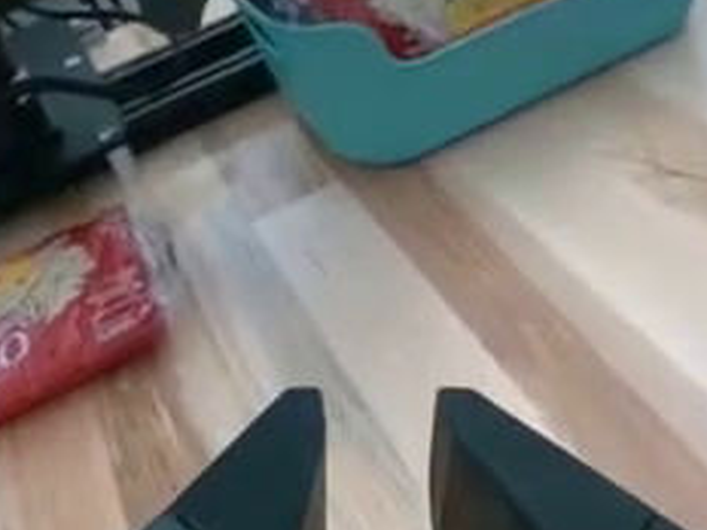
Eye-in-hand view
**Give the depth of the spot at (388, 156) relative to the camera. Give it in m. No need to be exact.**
In this image, the depth of the spot at (388, 156) is roughly 0.43 m.

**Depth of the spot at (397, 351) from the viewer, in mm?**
The range from the camera to the spot at (397, 351) is 346 mm.

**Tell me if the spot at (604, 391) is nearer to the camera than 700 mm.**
yes

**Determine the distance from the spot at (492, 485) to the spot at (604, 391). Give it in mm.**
In the real scene, the spot at (492, 485) and the spot at (604, 391) are separated by 238 mm, point to point.

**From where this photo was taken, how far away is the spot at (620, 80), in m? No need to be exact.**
Measured from the camera, the spot at (620, 80) is 0.44 m away.

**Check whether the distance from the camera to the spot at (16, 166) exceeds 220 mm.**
yes

